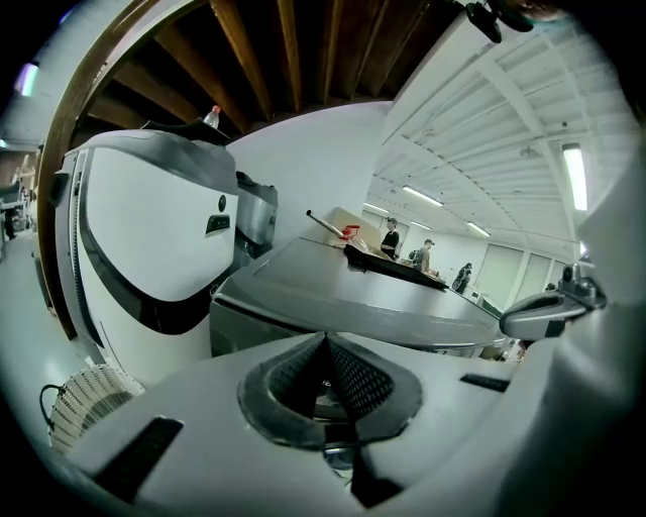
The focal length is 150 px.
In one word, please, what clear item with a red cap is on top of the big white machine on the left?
Bottle
Which one is deeper in the image, the point at 352,136 or the point at 280,278?
the point at 352,136
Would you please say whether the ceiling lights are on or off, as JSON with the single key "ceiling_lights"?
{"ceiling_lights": "on"}
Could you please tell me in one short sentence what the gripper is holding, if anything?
The gripper does not appear to be holding anything.
I'd like the distance from the camera to the point at 198,216. Measure in cm.
31.2 centimeters
How far from the camera would you say the machine seen at 352,288 is? Measure in cm.
22.7 centimeters
How far away does the point at 230,272 sit from the point where this was shot? Measure in cm.
61.9 centimeters
